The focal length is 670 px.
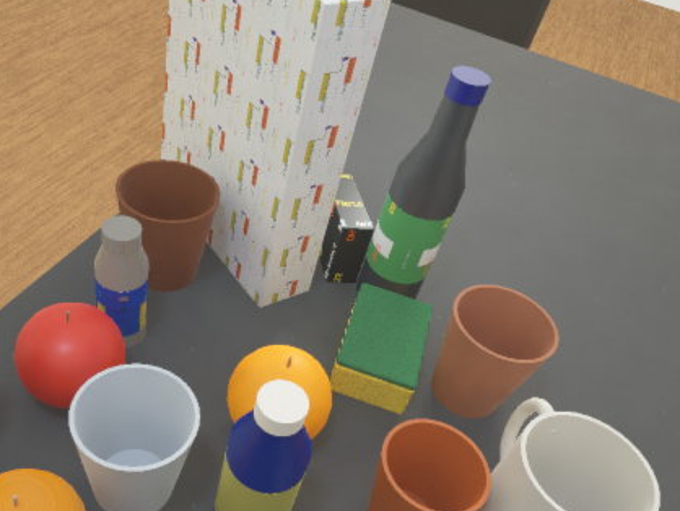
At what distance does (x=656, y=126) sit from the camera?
111.5 centimetres

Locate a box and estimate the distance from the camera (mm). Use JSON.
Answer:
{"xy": [345, 235], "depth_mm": 639}

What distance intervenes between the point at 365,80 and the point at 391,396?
250 mm

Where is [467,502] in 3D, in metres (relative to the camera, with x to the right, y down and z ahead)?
(0.086, 0.168, 0.462)

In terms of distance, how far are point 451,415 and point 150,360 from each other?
0.262 m

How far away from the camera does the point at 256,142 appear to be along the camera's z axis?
1.831 feet

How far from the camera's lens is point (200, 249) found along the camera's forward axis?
0.603 meters

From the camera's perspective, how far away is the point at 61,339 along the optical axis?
1.496 feet

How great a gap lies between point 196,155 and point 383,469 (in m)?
0.358

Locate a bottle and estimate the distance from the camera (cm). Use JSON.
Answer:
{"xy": [262, 469], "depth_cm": 38.1}

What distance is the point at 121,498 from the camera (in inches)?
16.31

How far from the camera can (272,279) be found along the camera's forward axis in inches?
24.05

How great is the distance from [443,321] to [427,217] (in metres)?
0.130

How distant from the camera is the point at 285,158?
1.742ft

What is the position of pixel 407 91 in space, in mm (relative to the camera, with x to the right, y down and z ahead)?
(94, -236, 1029)

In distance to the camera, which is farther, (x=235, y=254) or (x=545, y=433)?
(x=235, y=254)

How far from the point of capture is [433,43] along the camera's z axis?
1183 mm

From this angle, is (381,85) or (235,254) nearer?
(235,254)

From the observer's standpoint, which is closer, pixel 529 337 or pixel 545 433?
pixel 545 433
